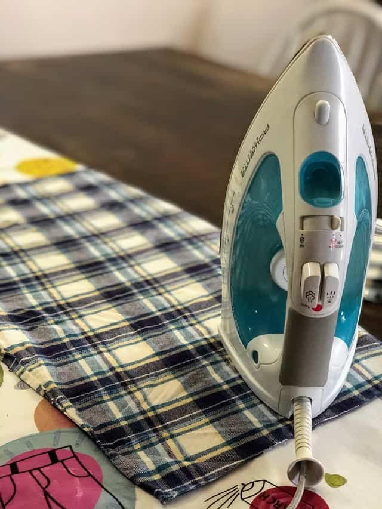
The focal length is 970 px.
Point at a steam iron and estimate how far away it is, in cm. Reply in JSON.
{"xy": [301, 243], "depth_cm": 66.4}
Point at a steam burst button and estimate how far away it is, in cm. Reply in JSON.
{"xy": [310, 283], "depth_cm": 66.3}
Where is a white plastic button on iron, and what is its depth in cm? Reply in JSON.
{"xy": [330, 284], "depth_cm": 66.4}
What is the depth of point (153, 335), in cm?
82.6
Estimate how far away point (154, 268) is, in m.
0.940
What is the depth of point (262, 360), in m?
0.742
